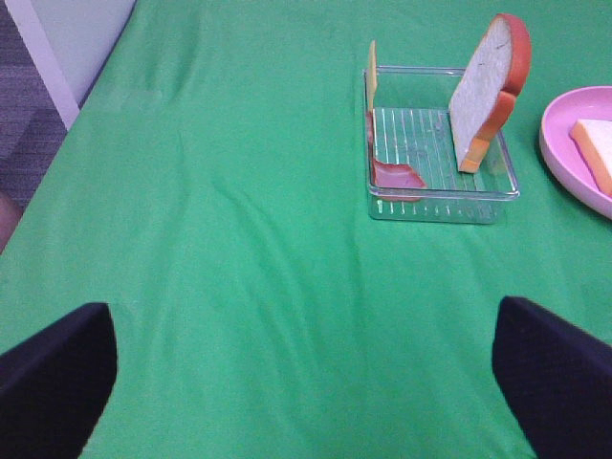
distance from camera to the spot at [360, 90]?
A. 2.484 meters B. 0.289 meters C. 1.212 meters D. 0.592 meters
D.

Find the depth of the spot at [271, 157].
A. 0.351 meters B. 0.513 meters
B.

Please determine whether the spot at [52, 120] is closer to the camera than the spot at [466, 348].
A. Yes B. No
B.

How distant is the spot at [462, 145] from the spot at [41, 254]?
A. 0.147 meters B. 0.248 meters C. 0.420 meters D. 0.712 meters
C.

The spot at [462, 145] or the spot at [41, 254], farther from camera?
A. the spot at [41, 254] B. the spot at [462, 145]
B.

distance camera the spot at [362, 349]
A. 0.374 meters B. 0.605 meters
A.

